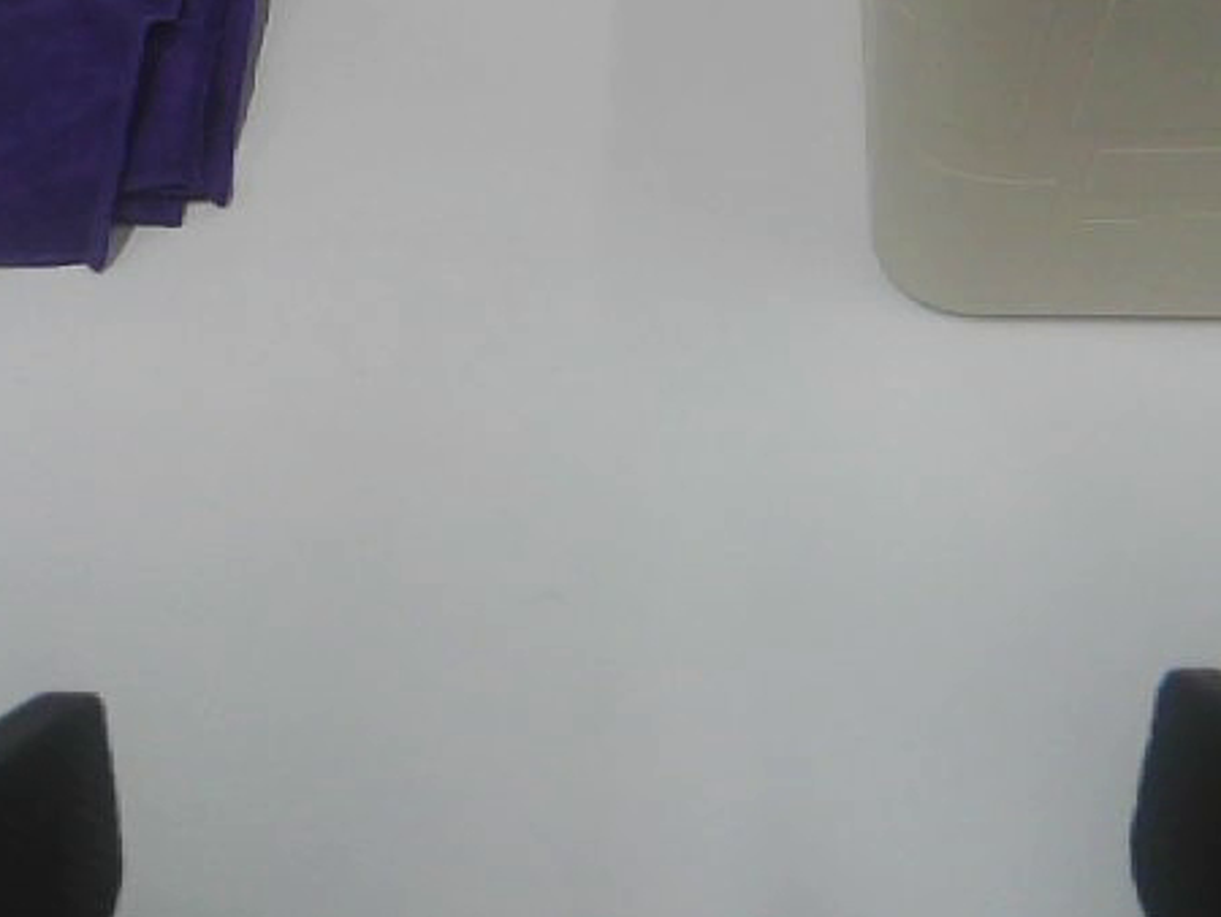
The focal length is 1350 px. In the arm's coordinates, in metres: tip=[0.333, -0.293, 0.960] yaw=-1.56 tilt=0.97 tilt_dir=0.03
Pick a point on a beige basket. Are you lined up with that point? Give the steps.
Beige basket: pixel (1173, 69)
Spot straight below the gripper: below the picture
Gap right in the picture ≈ 0.136 m
Gap up in the picture ≈ 0.216 m
Picture right, in the arm's axes = (cos(yaw), sin(yaw)) = (cos(-1.56), sin(-1.56)) = (0.011, -1.000)
Picture up, in the arm's axes = (-sin(yaw), cos(yaw)) = (1.000, 0.011)
Move = gap right × picture right + gap up × picture up = 0.136 × (0.011, -1.000) + 0.216 × (1.000, 0.011) = (0.217, -0.134) m
Target = tip + move = (0.333, -0.293) + (0.217, -0.134) = (0.550, -0.427) m
Length of the move = √(0.217² + (-0.134)²) = 0.255 m
Lined up (within 0.02 m)? 0.255 ≥ 0.02, so no
